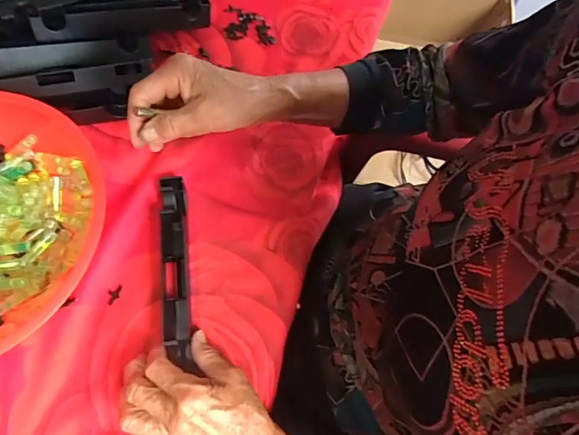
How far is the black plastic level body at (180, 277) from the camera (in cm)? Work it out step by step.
Opposite edges: (167, 176), (182, 369)
True size ≈ 18.4 cm
Size in the image = √((182 − 167)² + (369 − 176)²) = 194 px
Focal length ≈ 420 px
Distance from the camera = focal length × true size / size in the image = 420 × 18.4 / 194 = 39.8 cm
